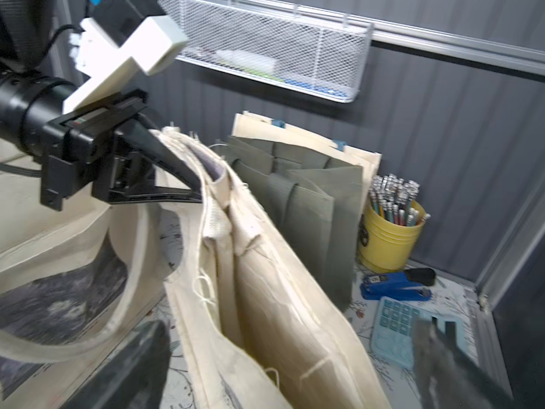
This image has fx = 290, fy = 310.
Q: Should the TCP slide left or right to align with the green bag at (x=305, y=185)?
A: Going by the photo, right.
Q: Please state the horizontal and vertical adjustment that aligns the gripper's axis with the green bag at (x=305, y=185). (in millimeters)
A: The gripper should go 11 millimetres right and 101 millimetres down.
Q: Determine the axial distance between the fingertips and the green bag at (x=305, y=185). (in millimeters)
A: 270 millimetres ahead.
